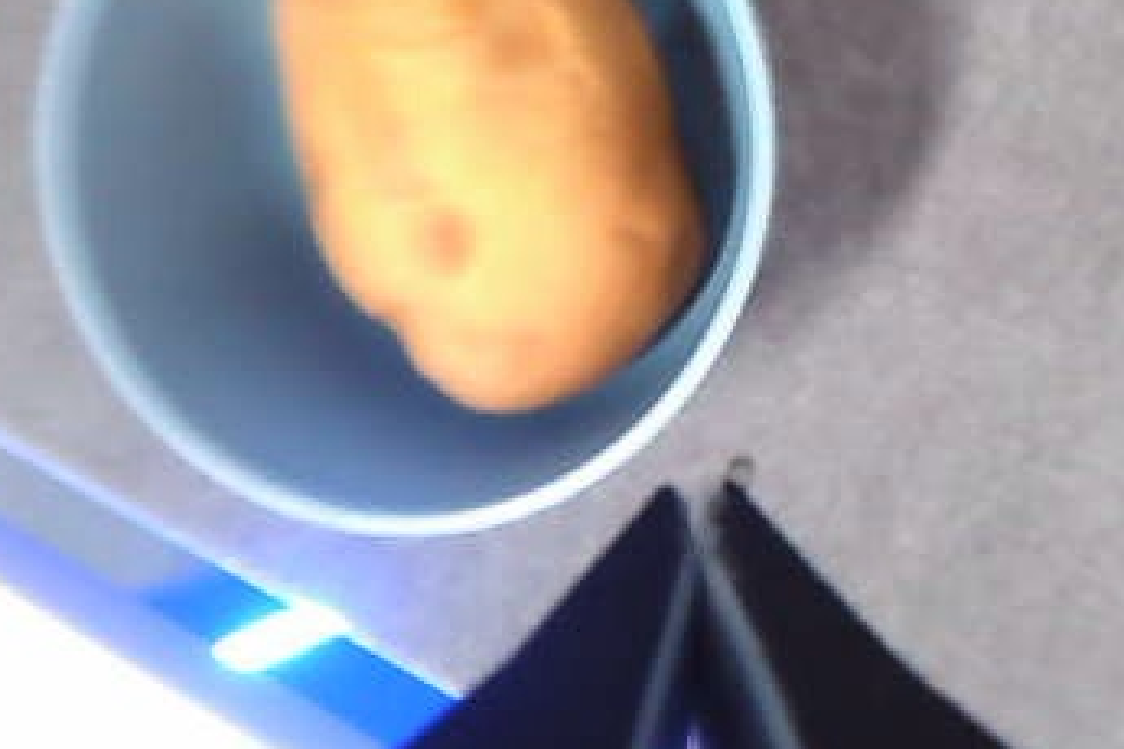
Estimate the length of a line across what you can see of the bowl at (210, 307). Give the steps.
Physical size ≈ 12.3 cm
Opposite edges: (37, 144), (773, 144)
Apparent size = 773 - 37 = 736 px
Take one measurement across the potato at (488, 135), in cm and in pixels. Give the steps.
Physical size ≈ 6.1 cm
Opposite edges: (308, 184), (667, 87)
Apparent size = sqrt((667 - 308)^2 + (184 - 87)^2) = 372 px
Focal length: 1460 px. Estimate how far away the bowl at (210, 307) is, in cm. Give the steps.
Distance = focal length * physical size / apparent size = 1460 * 12.3 / 736 = 24.4 cm
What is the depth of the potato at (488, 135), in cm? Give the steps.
Distance = focal length * physical size / apparent size = 1460 * 6.1 / 372 = 23.9 cm
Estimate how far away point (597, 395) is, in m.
0.255
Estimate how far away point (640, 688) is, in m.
0.092
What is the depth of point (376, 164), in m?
0.235
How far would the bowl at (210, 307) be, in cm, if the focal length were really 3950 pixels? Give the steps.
Distance = focal length * physical size / apparent size = 3950 * 12.3 / 736 = 66.0 cm
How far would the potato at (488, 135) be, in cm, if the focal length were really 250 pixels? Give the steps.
Distance = focal length * physical size / apparent size = 250 * 6.1 / 372 = 4.1 cm
